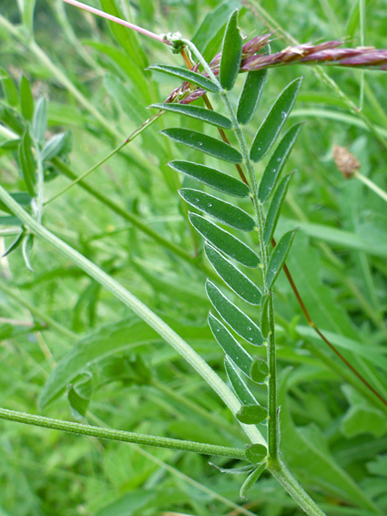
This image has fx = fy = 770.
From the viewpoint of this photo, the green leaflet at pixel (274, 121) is 15.7 centimetres away.
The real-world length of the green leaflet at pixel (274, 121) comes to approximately 1.9 centimetres.
